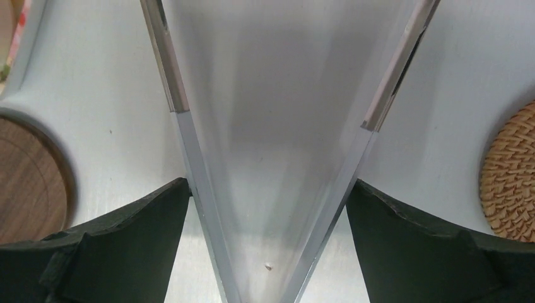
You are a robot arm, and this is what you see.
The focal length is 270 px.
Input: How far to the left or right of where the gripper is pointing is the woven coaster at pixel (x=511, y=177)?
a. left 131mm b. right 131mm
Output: b
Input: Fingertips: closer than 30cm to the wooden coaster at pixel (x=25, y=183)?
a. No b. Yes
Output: b
